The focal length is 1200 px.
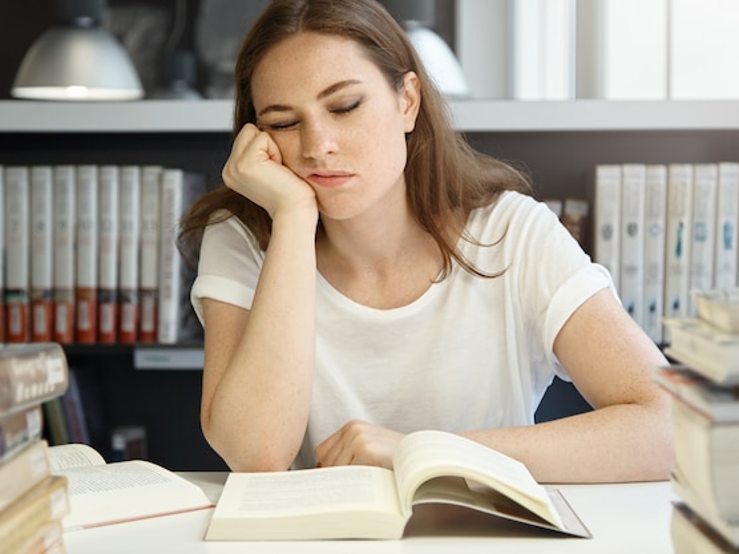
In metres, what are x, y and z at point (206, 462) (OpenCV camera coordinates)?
(-0.38, 0.44, 2.83)

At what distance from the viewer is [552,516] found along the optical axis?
108cm

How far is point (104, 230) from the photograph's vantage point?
2510mm

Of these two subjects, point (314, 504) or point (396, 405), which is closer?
point (314, 504)

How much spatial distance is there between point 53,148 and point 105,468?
1.56m

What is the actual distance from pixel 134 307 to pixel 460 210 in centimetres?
99

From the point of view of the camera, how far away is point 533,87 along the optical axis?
310 centimetres

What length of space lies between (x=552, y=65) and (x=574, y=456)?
186 cm

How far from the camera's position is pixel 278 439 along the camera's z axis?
149 cm

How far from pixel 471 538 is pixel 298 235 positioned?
63 centimetres

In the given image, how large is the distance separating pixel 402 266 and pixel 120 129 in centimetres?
86

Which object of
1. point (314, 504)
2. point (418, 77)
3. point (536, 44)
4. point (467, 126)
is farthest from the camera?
point (536, 44)

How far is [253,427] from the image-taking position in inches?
58.1

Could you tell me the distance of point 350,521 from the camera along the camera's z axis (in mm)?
1072

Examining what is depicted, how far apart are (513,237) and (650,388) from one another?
0.34m

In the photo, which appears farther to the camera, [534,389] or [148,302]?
[148,302]

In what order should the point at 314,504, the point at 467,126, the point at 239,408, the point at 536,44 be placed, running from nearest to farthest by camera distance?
1. the point at 314,504
2. the point at 239,408
3. the point at 467,126
4. the point at 536,44

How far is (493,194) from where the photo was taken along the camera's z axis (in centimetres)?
181

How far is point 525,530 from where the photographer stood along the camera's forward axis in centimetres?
111

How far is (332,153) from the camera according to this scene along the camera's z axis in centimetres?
159

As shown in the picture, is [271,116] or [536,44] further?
[536,44]

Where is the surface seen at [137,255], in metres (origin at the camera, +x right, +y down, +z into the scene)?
(-0.49, -0.04, 2.52)

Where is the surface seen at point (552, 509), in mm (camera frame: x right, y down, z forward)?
(165, 210, 1088)
